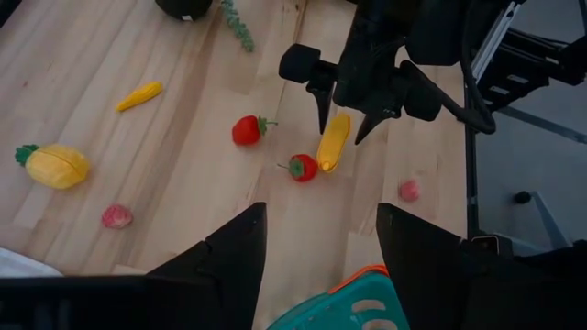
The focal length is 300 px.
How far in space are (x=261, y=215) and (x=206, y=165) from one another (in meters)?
0.33

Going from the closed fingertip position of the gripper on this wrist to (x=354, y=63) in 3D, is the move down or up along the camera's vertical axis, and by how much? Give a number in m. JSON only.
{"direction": "up", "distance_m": 0.123}

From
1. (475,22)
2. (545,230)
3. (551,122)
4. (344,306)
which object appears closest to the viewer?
(475,22)

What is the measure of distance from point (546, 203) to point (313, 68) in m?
1.80

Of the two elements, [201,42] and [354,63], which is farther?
[201,42]

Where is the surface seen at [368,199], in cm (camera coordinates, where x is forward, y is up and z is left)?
(44.4, -4.7, -10.9)

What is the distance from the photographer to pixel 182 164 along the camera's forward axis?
0.40 meters

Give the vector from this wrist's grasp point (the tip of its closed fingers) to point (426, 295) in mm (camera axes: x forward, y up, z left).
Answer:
(-35, -13, -23)

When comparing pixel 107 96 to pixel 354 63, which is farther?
pixel 107 96

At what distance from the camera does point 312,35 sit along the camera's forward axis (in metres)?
0.53

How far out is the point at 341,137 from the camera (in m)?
0.43

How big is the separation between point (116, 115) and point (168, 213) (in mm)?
154

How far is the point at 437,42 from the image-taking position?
0.23 meters

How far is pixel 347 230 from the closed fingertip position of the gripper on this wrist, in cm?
32.5

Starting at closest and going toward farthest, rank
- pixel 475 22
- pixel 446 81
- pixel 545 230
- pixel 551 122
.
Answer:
pixel 475 22 → pixel 446 81 → pixel 545 230 → pixel 551 122

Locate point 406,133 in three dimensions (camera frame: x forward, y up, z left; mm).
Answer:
(504, 59, -189)

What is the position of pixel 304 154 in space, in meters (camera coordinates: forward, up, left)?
(0.416, 0.019, -0.012)

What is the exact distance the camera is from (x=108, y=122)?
0.39 meters

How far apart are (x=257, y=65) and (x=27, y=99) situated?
31.0cm

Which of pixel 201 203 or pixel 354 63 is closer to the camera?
pixel 354 63

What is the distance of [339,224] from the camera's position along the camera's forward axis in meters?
0.42

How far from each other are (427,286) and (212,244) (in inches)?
2.13

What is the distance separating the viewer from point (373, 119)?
1.203ft

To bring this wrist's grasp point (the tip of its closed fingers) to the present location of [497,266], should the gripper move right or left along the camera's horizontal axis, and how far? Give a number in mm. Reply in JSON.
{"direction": "right", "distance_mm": 32}

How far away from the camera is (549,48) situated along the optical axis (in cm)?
65.3

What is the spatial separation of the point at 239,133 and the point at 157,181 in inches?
4.88

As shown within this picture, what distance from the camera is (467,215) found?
47.7cm
